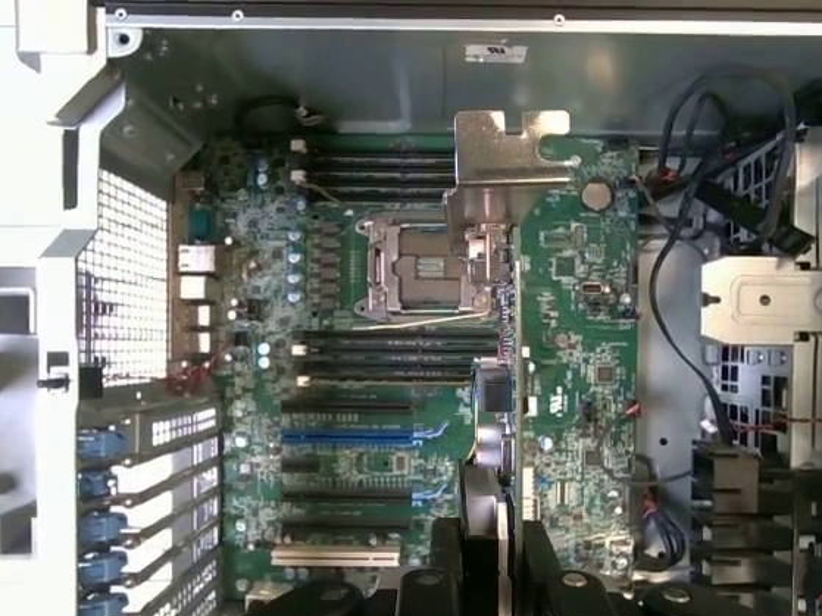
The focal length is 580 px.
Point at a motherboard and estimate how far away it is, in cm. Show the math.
Position in the image: (377, 371)
Endpoints: (209, 366), (634, 366)
Apparent span = 634 - 209 = 425 px
Physical span: about 29.0 cm
Distance from the camera = focal length * physical span / apparent span = 580 * 29.0 / 425 = 39.6 cm
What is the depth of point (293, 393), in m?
0.396
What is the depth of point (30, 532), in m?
0.392
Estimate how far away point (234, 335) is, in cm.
38.6
